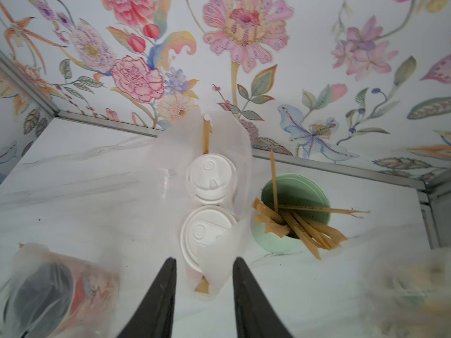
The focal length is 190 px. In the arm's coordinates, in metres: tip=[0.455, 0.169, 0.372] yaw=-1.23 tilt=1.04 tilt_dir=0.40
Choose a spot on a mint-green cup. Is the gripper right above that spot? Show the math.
Mint-green cup: at (298, 191)
Going straight down, the gripper lands at: (216, 283)
Offset right in the image ≈ 0.148 m
Offset up in the image ≈ 0.136 m
Image right, in the arm's axes = (cos(yaw), sin(yaw)) = (cos(-1.23), sin(-1.23)) = (0.334, -0.942)
Image up, in the arm's axes = (-sin(yaw), cos(yaw)) = (0.942, 0.334)
Move = offset right · image right + offset up · image up = 0.148 · (0.334, -0.942) + 0.136 · (0.942, 0.334) = (0.178, -0.094) m
Target = tip + move = (0.455, 0.169) + (0.178, -0.094) = (0.633, 0.075) m
Length of the move = √(0.178² + (-0.094)²) = 0.201 m
Lined up (within 0.02 m)? 0.201 ≥ 0.02, so no
